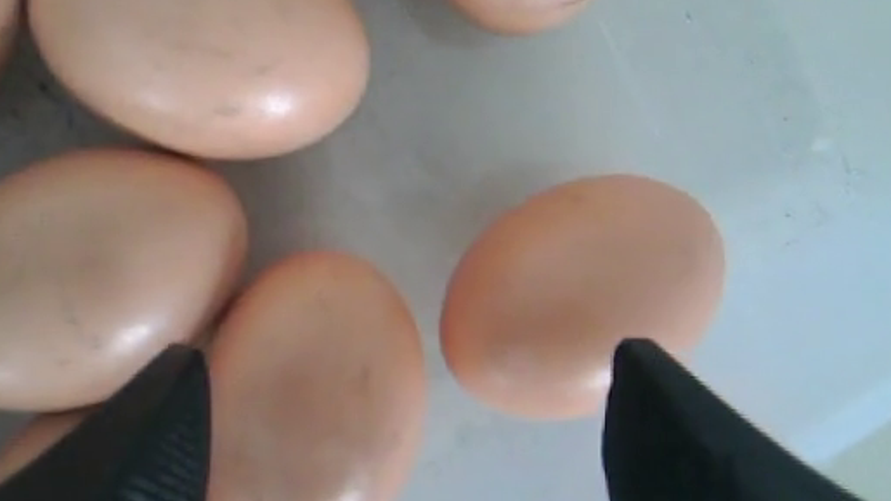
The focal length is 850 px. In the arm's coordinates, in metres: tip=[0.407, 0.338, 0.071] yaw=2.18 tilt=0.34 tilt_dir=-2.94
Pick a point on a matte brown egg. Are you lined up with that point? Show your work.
Matte brown egg: at (99, 257)
Going straight down, the gripper lands at: (391, 361)
Gap right in the picture ≈ -0.045 m
Gap up in the picture ≈ 0.018 m
Picture right, in the arm's axes = (cos(yaw), sin(yaw)) = (cos(2.18), sin(2.18)) = (-0.572, 0.820)
Picture up, in the arm's axes = (-sin(yaw), cos(yaw)) = (-0.820, -0.572)
Move = gap right · picture right + gap up · picture up = -0.045 · (-0.572, 0.820) + 0.018 · (-0.820, -0.572) = (0.011, -0.047) m
New position = tip + move = (0.407, 0.338) + (0.011, -0.047) = (0.418, 0.291) m
Distance to move = √(0.011² + (-0.047)²) = 0.048 m
Lined up (within 0.02 m)? 0.048 ≥ 0.02, so no
